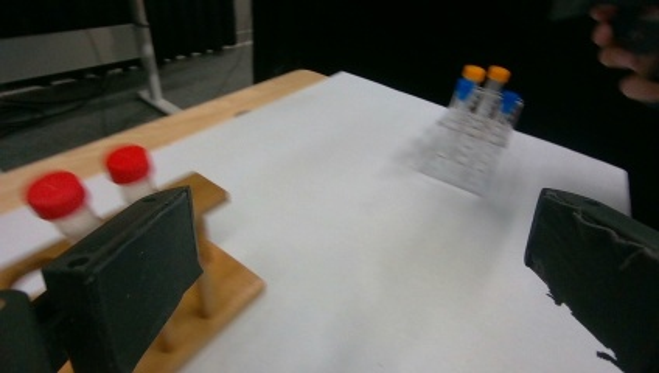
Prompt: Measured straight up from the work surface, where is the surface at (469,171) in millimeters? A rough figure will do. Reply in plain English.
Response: Its height is 22 mm.

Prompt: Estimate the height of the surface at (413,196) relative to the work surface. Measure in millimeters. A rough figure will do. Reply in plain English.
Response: It's 0 mm up.

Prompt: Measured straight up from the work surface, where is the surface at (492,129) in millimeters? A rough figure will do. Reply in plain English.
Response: It's 72 mm up.

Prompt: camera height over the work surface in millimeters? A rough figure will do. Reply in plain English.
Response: The camera is at 234 mm.

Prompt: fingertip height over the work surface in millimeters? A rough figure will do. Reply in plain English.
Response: I'd estimate 160 mm.

